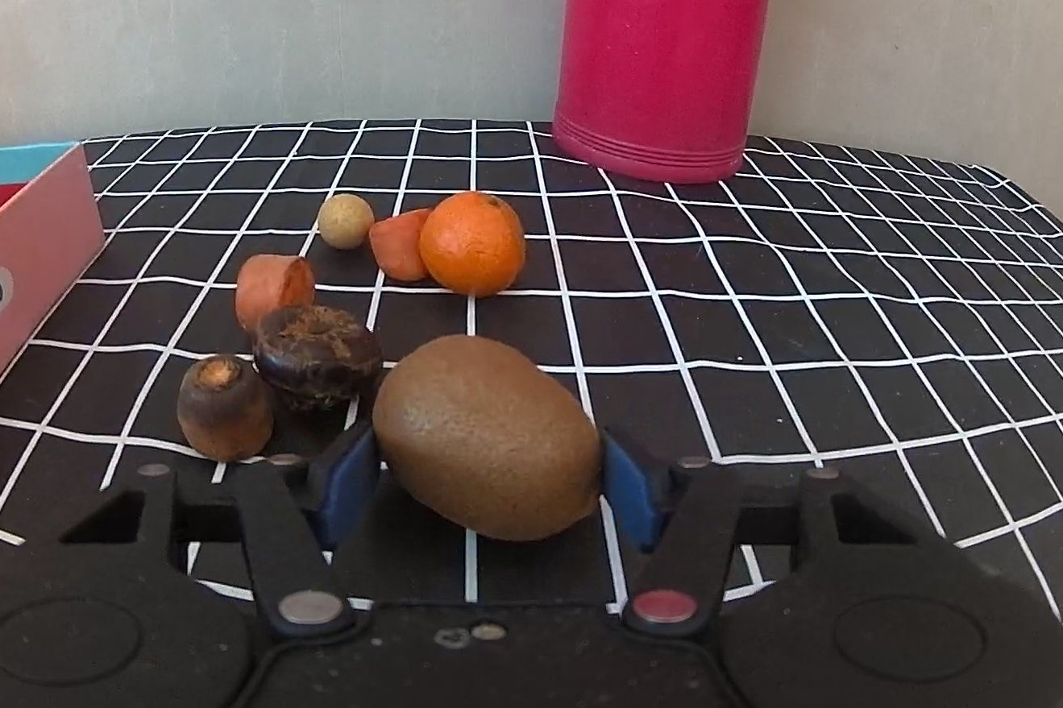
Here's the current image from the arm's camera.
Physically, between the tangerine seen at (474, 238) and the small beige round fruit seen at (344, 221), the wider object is the tangerine.
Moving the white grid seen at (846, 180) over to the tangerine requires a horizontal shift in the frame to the left.
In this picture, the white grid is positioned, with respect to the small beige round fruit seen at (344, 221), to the right.
